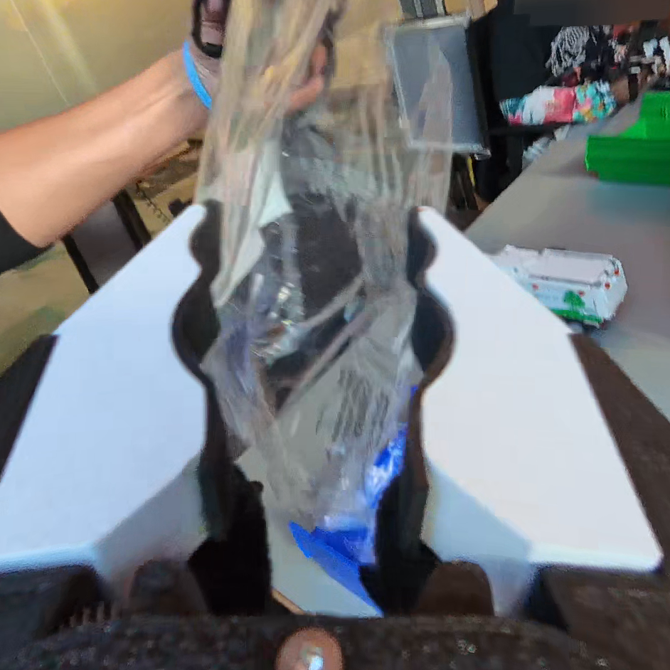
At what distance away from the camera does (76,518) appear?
0.068 m

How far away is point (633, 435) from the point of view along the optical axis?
3.09 inches

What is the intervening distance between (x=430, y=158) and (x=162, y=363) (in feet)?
0.401

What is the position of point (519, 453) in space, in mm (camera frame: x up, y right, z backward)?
(-14, 23, -76)

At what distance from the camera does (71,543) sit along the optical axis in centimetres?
6.5

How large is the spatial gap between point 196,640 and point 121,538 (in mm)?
17

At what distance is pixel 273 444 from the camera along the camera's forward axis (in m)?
0.164

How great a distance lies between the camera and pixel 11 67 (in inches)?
70.29

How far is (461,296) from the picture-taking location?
10.1 cm

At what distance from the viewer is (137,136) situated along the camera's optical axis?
0.451 m

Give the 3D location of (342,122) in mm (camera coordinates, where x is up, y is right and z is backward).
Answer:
(59, 2, -153)

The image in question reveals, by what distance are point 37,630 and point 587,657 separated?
5.1 cm

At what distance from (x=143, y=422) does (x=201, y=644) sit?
0.106 feet

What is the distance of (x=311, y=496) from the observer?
17.0 cm

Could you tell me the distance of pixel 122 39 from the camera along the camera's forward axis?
2.019 m

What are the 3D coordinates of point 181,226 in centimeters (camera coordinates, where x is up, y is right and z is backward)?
(2.3, -3.2, -11.7)
